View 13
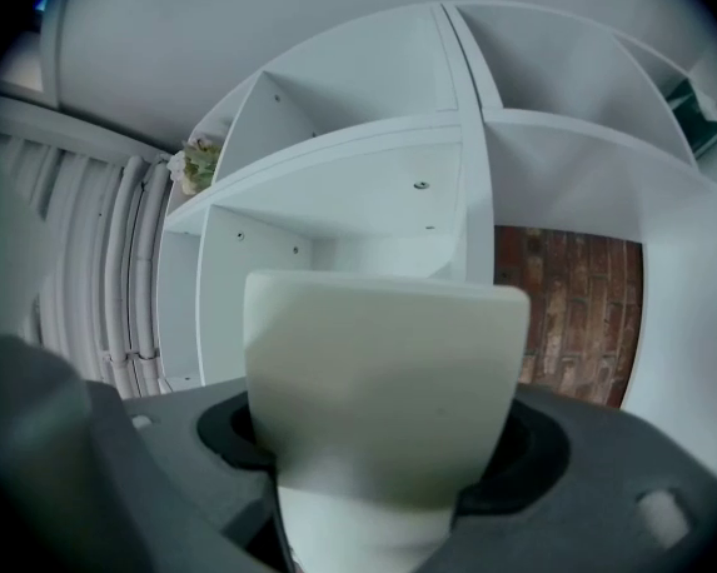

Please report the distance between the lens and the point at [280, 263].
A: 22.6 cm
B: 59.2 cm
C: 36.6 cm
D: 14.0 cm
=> C: 36.6 cm
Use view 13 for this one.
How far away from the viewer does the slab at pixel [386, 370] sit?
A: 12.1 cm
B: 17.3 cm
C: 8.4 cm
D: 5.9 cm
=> D: 5.9 cm
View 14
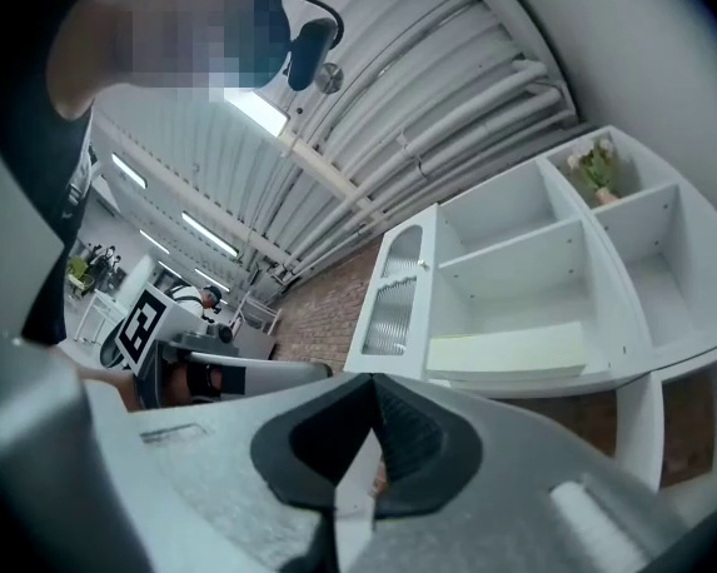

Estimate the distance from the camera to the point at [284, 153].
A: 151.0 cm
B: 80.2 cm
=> A: 151.0 cm
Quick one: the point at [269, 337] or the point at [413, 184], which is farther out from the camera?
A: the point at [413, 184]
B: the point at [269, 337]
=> B: the point at [269, 337]
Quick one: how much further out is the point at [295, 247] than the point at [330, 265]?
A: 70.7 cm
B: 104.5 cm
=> A: 70.7 cm
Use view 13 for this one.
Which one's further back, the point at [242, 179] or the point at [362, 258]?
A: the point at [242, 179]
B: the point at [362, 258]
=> B: the point at [362, 258]
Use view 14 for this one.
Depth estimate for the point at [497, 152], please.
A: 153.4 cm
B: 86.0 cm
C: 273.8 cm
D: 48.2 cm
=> B: 86.0 cm
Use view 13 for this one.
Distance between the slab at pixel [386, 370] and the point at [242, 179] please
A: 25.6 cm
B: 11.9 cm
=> A: 25.6 cm
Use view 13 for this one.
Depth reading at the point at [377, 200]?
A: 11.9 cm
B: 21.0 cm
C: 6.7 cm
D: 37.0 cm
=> B: 21.0 cm
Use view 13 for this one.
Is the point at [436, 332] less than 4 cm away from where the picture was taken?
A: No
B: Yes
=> A: No
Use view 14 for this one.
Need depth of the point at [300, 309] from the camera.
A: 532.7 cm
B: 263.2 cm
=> B: 263.2 cm
